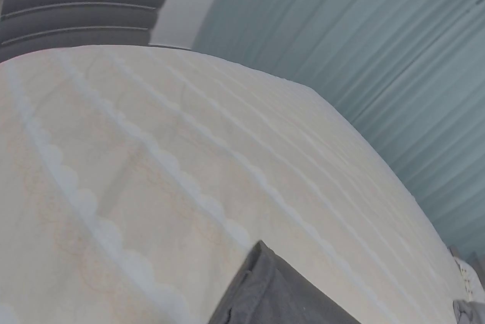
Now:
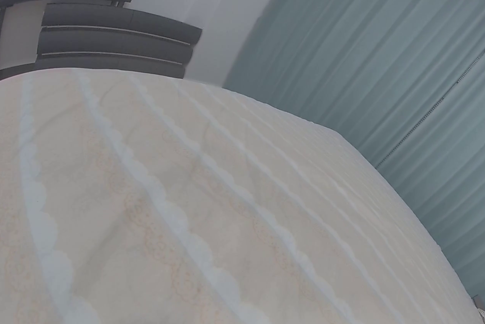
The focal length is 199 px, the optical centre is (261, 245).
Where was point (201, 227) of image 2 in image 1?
[188, 166]
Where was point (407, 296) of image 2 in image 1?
[373, 230]
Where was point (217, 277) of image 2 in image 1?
[205, 201]
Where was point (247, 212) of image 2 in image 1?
[224, 156]
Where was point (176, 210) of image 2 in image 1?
[168, 155]
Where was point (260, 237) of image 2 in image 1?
[237, 174]
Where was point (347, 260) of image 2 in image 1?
[314, 195]
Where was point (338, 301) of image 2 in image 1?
[305, 223]
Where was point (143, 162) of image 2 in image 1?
[135, 122]
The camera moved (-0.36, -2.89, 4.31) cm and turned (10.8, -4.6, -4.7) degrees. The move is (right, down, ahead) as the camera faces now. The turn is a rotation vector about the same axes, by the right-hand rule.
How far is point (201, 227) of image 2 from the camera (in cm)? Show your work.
Match in image 1: (188, 166)
Lens distortion: too large to triangulate
Depth by eye ≈ 13.8 cm
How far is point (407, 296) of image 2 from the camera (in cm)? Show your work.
Match in image 1: (373, 230)
Lens distortion: too large to triangulate
Depth by eye ≈ 26.0 cm
